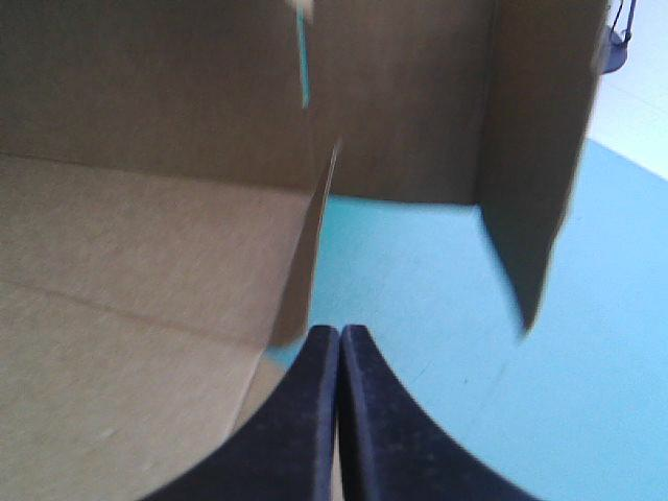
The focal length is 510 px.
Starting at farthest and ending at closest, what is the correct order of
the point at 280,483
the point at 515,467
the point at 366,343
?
1. the point at 515,467
2. the point at 366,343
3. the point at 280,483

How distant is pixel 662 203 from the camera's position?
0.633 meters

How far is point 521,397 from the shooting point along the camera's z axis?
0.452 meters

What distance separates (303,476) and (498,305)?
1.552ft

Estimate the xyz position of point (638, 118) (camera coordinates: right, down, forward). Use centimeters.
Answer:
(41.1, -14.5, 70.1)

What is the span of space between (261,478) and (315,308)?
40.3 cm

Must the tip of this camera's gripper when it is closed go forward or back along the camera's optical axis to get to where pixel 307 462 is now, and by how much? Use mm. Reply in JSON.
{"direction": "back", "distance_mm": 55}

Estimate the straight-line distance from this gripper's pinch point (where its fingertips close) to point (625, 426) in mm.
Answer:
441

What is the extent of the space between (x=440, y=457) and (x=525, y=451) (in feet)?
1.349

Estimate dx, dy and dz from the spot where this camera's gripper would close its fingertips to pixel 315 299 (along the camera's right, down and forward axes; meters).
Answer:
(-0.017, 0.034, 0.347)

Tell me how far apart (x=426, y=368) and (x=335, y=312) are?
9.3cm

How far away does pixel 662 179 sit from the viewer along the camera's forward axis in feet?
2.174

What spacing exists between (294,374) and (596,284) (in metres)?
0.531

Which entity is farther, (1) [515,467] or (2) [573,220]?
(2) [573,220]

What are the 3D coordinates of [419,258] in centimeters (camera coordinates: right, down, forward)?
(8.7, 3.2, 51.8)

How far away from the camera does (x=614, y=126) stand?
28.34 inches

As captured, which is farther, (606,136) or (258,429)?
(606,136)

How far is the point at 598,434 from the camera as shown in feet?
1.459

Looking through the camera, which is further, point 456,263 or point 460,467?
point 456,263

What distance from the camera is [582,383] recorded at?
18.59 inches

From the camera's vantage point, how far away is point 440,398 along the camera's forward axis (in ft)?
1.434

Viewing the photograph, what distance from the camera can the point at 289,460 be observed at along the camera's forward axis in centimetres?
6.8

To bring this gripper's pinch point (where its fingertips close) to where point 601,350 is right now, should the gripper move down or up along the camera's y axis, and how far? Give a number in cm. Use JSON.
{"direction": "down", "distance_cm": 8.6}

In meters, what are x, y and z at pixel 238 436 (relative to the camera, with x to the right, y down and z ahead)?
(-0.014, 0.030, 0.075)

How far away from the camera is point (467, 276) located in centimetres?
51.7

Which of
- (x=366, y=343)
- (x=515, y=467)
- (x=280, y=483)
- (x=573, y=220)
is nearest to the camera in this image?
(x=280, y=483)

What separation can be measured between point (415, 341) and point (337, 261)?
10.4 centimetres
